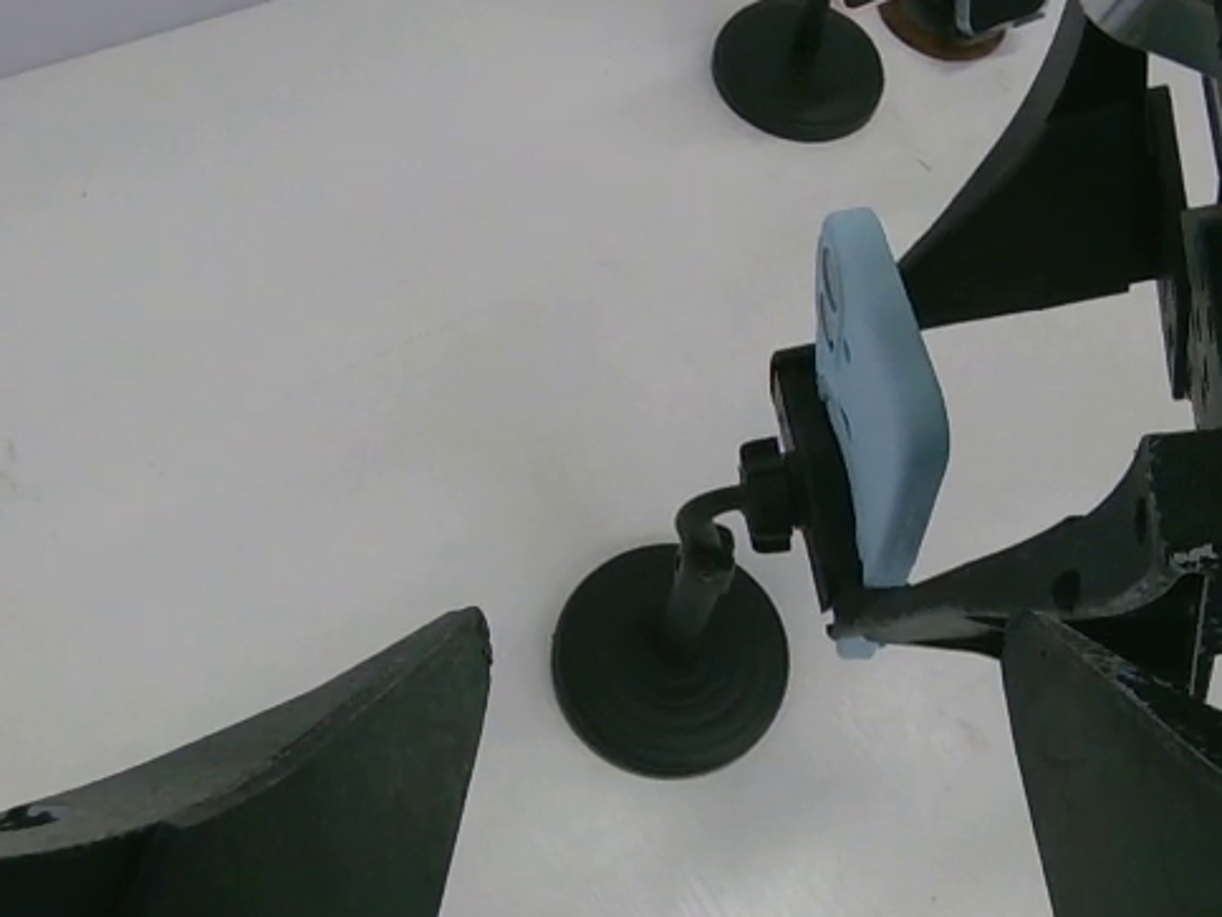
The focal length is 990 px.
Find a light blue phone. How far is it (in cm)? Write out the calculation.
Position in the image: (877, 375)
Opposite edges: (839, 212), (919, 554)
Size in the image = sqrt((919 - 839)^2 + (554 - 212)^2) = 351 px
Actual size ≈ 8.7 cm
Depth = focal length * actual size / size in the image = 990 * 8.7 / 351 = 24.5 cm
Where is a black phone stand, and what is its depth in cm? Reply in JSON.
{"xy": [796, 71], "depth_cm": 62.2}
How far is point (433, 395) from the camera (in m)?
0.510
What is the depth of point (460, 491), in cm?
49.3
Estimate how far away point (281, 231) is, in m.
0.532
